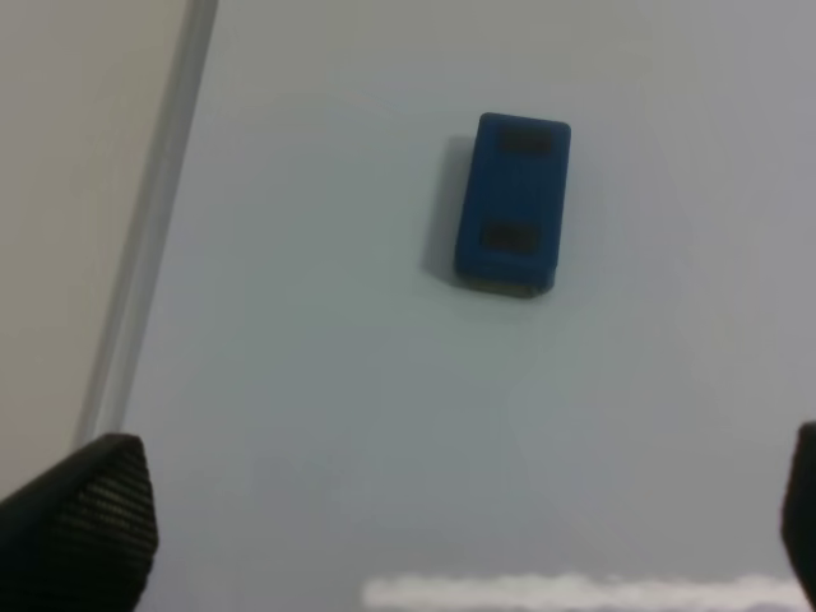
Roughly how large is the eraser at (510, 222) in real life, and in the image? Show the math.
Physical size: about 10.7 cm
Opposite edges: (501, 294), (524, 117)
Size in pixels = sqrt((524 - 501)^2 + (294 - 117)^2) = 178 px
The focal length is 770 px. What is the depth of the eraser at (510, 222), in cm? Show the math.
Depth = focal length * physical size / size in pixels = 770 * 10.7 / 178 = 46.3 cm
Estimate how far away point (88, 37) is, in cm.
51.0
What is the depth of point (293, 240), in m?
0.451
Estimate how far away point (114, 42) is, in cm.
51.4
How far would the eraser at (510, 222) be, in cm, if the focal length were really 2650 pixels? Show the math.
Depth = focal length * physical size / size in pixels = 2650 * 10.7 / 178 = 159.3 cm
